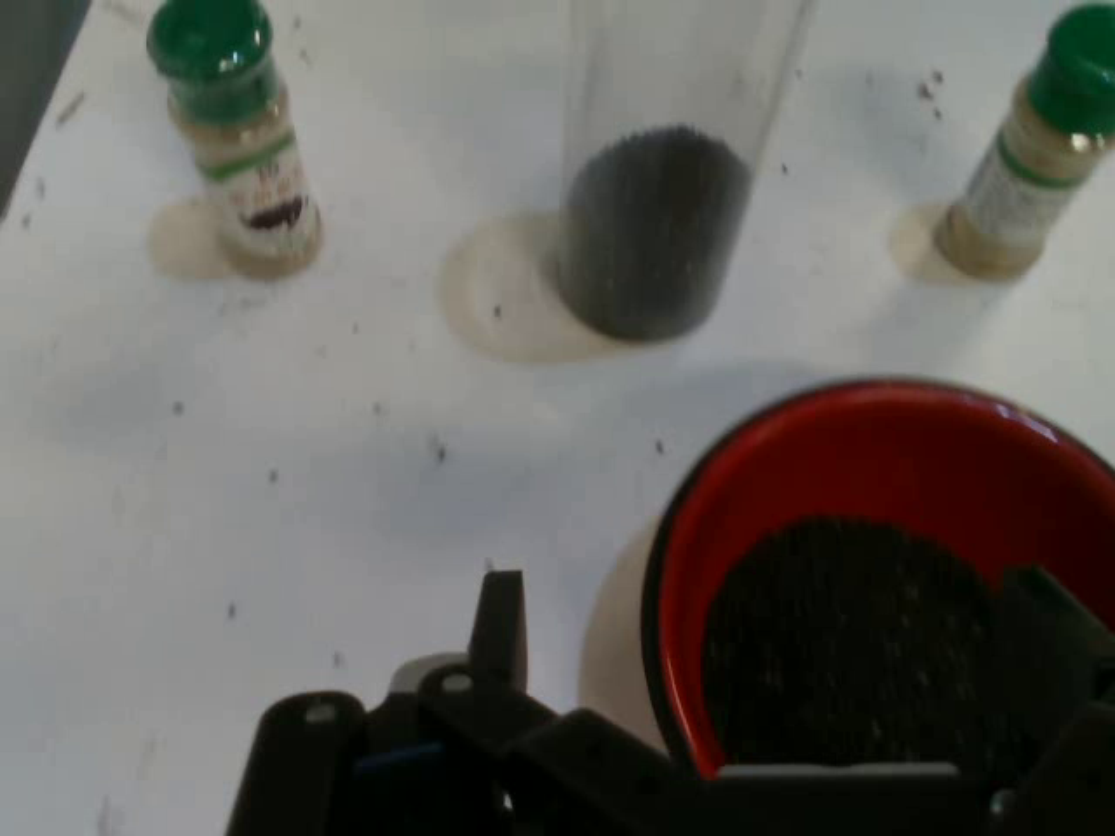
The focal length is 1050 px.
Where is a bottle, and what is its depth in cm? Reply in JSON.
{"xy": [1033, 155], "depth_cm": 35.3}
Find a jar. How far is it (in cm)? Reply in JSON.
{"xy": [659, 192], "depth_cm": 31.5}
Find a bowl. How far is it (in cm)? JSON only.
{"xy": [871, 427], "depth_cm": 32.3}
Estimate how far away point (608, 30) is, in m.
0.272
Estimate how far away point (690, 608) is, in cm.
31.5
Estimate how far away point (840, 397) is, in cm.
31.7
